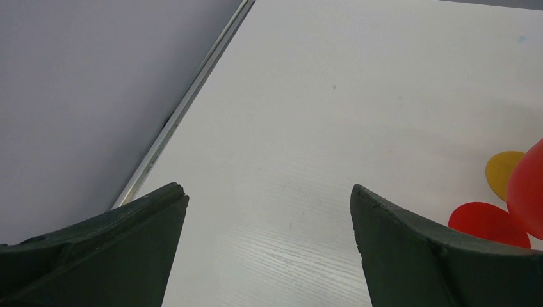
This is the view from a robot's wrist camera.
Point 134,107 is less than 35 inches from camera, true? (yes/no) Yes
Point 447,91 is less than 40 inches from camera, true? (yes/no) Yes
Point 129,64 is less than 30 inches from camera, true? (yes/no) Yes
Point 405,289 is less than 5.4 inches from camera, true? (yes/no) Yes
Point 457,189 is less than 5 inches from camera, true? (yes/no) No
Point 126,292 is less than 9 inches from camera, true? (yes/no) Yes
